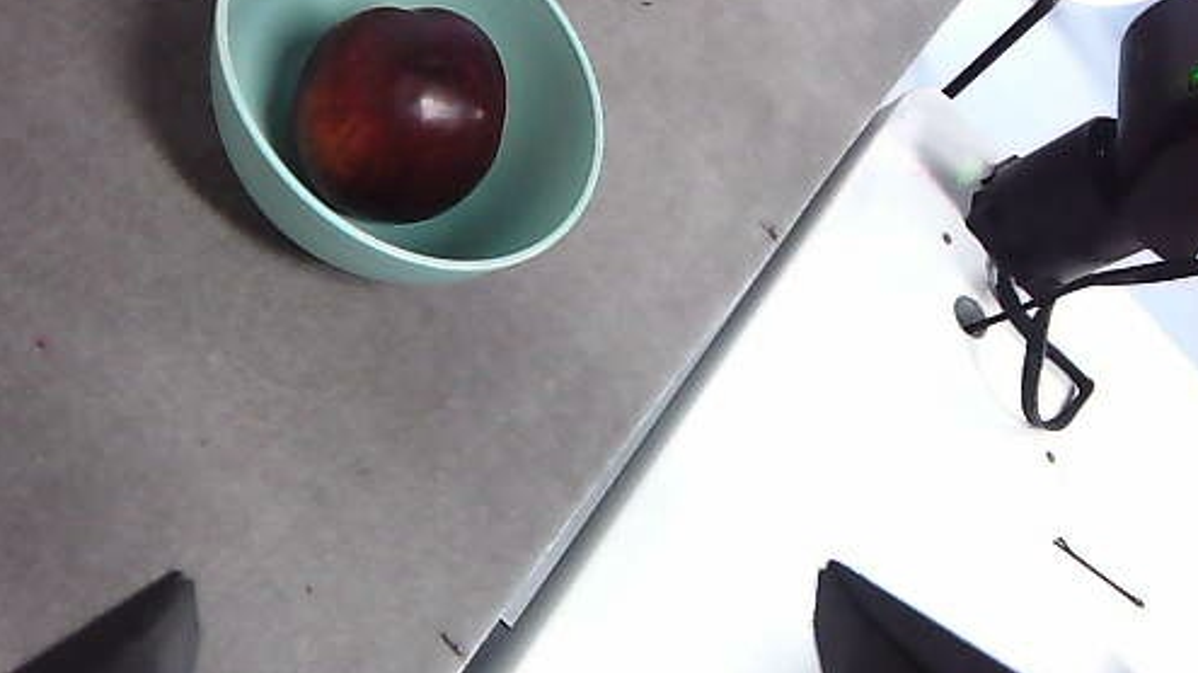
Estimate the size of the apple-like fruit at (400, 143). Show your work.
Actual span ~ 6.1 cm
Edge pixels: (400, 8), (400, 221)
Span in pixels = 221 - 8 = 213 px
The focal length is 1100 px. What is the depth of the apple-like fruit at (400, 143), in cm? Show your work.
Depth = focal length * actual span / span in pixels = 1100 * 6.1 / 213 = 31.5 cm
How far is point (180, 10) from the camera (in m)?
0.345
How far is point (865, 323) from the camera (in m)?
0.456
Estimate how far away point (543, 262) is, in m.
0.385
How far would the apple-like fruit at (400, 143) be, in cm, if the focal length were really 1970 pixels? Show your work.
Depth = focal length * actual span / span in pixels = 1970 * 6.1 / 213 = 56.4 cm
